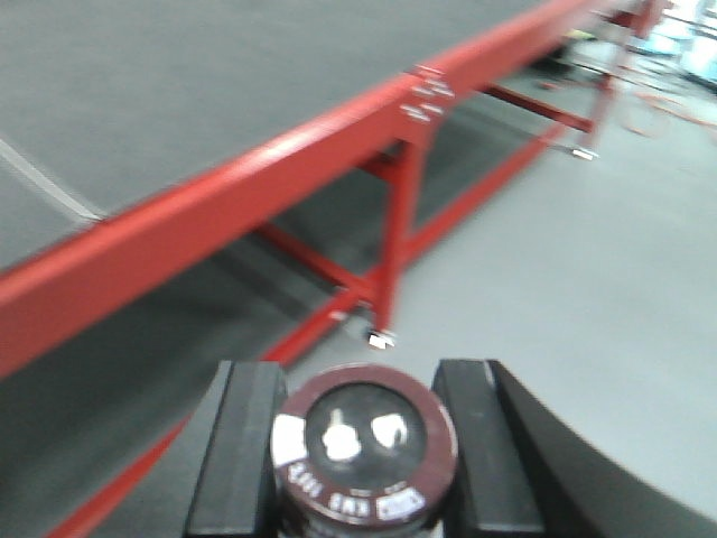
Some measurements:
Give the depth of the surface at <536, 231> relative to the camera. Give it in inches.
71.1 in
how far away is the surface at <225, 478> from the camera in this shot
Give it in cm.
8.6 cm
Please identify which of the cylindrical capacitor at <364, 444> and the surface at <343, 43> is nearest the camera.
the cylindrical capacitor at <364, 444>
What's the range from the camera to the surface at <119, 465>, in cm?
115.0 cm
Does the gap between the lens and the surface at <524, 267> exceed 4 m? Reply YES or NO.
NO
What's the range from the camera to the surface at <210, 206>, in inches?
25.2 in
